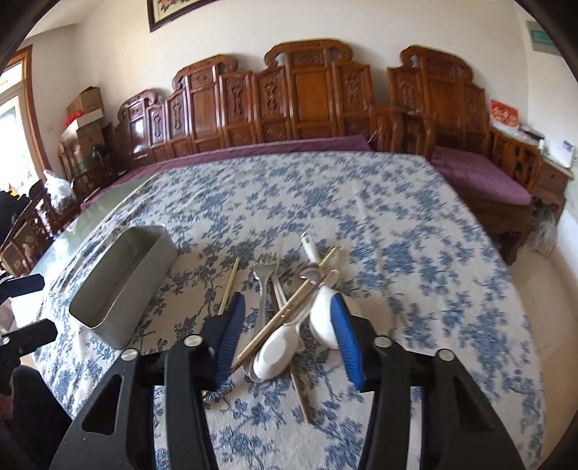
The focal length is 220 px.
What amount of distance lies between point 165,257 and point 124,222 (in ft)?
0.996

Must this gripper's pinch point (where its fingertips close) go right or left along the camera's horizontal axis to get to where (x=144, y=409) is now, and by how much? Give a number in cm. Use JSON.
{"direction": "left", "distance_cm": 4.9}

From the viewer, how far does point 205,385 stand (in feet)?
0.205

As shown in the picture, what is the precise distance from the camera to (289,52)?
940 millimetres

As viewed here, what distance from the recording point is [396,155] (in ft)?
1.920

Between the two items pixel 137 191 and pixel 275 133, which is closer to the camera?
pixel 137 191

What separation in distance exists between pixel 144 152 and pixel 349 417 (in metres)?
2.001

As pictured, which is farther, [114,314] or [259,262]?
[259,262]

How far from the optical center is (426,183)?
43.9 centimetres

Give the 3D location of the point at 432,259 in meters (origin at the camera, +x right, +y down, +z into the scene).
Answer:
(0.206, 0.022, 0.269)

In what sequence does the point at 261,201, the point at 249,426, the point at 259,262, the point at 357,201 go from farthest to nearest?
the point at 261,201 → the point at 357,201 → the point at 259,262 → the point at 249,426

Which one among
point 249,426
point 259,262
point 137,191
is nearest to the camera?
point 249,426

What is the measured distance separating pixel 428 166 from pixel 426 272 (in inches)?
16.73

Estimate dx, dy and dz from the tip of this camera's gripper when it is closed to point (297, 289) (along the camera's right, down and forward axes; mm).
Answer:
(11, 19, 138)

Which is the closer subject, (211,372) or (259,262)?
(211,372)

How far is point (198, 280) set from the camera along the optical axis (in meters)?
0.300

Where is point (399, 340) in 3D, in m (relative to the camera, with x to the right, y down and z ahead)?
(0.116, 0.100, 0.194)

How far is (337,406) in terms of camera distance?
15.7 centimetres

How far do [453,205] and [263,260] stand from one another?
1.289 feet

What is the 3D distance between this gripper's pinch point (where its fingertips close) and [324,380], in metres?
0.109

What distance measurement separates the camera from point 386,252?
0.294 metres

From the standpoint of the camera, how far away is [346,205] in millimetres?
395

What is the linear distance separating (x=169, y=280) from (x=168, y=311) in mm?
63

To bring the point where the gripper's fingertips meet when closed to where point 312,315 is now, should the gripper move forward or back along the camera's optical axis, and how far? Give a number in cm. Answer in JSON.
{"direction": "forward", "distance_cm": 9.0}

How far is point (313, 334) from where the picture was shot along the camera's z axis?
21.6 cm

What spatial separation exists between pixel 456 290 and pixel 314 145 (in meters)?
1.012

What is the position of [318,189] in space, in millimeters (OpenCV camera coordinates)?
(64, -113, 455)
